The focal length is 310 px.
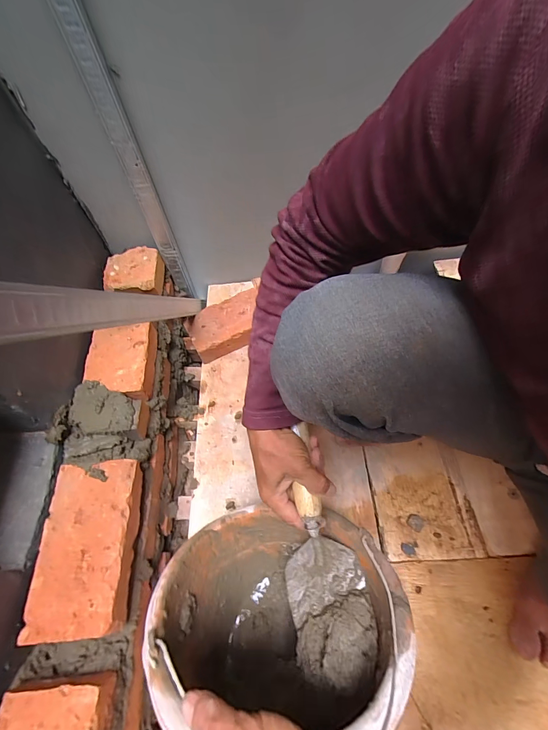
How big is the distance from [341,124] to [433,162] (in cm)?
36.3

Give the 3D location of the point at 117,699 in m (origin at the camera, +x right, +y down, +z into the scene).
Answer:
(-0.174, 0.372, 0.348)

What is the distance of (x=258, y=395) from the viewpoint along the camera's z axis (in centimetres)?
35.1

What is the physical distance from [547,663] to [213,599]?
431 millimetres

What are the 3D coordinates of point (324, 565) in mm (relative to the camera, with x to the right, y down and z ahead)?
(59, 234, 365)

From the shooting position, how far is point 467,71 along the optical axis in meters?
0.155

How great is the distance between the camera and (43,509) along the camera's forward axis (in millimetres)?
408

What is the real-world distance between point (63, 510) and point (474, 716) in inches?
22.38

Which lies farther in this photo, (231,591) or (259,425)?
(231,591)

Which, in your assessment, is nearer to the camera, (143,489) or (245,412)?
(245,412)

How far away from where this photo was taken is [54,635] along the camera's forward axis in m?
0.341

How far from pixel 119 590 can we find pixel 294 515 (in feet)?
0.739

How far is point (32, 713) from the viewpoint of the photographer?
0.309 metres

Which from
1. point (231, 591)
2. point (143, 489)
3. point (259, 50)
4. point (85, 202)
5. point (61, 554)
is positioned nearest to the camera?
point (259, 50)

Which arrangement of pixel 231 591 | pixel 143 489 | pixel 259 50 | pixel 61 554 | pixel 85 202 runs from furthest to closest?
1. pixel 85 202
2. pixel 143 489
3. pixel 231 591
4. pixel 61 554
5. pixel 259 50

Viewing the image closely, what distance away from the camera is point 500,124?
0.146m

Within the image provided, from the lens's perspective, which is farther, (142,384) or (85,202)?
(85,202)

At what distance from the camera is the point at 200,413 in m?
0.607

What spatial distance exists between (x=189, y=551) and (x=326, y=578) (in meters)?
0.165

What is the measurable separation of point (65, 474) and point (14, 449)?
92 mm

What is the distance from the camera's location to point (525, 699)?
0.386 m

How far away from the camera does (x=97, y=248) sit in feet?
1.988

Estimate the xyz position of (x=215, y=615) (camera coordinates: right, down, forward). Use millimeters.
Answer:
(-74, 318, 399)
